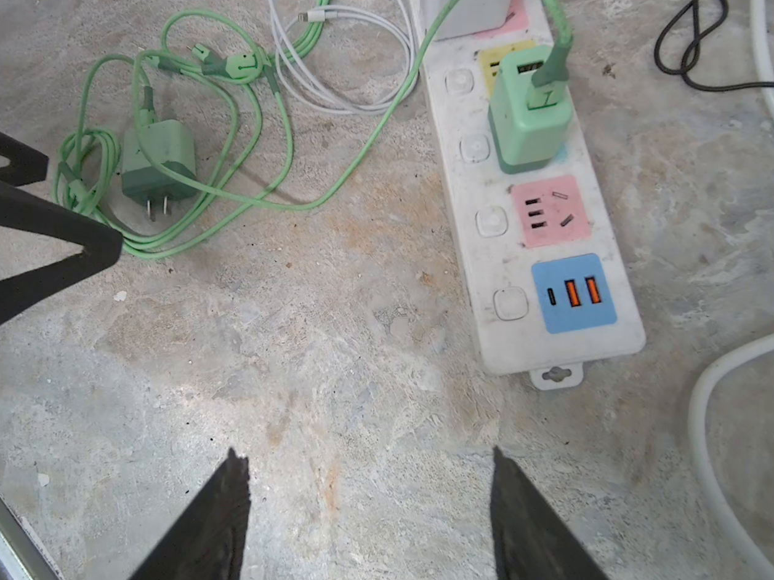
Before I do anything, I need to know how wide the pink socket is. Tell me briefly.
Maybe 3.4 centimetres.

depth check: the plugged charger vs the white strip, which is farther
Tell me briefly.
That's the white strip.

Quick one: depth of the pink socket? Tell me briefly.
The depth is 22.1 centimetres.

